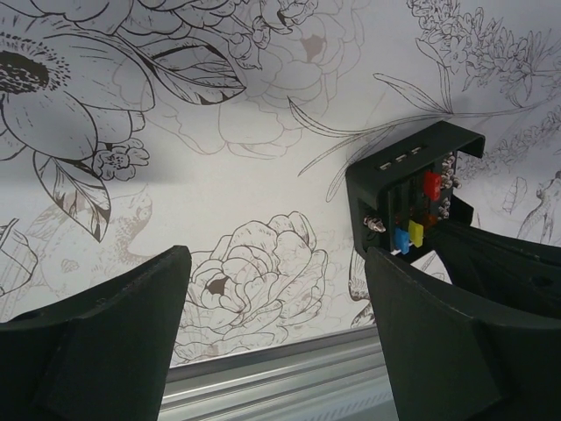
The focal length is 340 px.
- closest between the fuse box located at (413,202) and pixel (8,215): Pixel (8,215)
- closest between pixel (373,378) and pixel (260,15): Pixel (260,15)
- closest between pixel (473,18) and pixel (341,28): Pixel (341,28)
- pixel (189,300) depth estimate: 8.8 inches
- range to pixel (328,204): 9.2 inches
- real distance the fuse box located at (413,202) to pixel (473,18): 4.7 inches
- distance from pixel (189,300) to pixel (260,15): 6.7 inches
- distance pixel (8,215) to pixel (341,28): 7.1 inches
